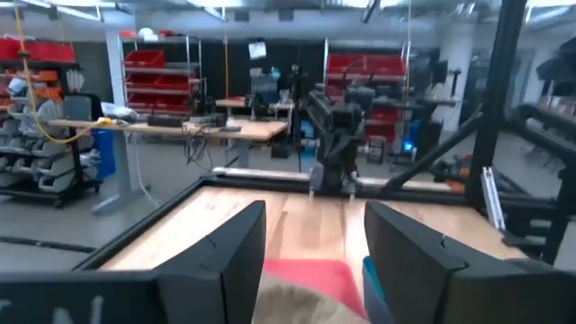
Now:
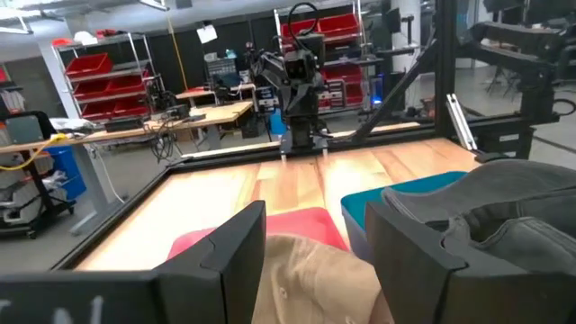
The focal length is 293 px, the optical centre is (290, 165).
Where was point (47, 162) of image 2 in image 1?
[88, 140]
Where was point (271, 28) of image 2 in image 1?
[319, 55]
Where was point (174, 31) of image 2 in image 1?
[227, 42]
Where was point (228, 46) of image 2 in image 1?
[274, 64]
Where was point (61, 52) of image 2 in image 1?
[124, 43]
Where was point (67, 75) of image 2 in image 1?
[124, 63]
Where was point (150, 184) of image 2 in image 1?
[184, 192]
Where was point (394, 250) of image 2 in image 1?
on the gripper
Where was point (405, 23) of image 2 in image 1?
[451, 76]
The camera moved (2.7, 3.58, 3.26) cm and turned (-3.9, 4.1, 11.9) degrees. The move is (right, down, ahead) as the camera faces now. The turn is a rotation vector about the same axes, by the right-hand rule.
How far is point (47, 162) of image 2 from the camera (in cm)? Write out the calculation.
In image 1: (88, 140)
Lens distortion: small
Without the rotation = (88, 140) rotated by (3.9, -4.1, -11.9) degrees = (52, 165)
Shift in x = 52 - 47 = 5 px, too small to triangulate
Estimated depth ≈ 343.3 cm
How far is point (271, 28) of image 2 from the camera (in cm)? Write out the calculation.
In image 1: (319, 55)
Lens distortion: small
Without the rotation = (319, 55) rotated by (3.9, -4.1, -11.9) degrees = (273, 30)
Shift in x = 273 - 271 = 2 px, too small to triangulate
Estimated depth ≈ 487.2 cm
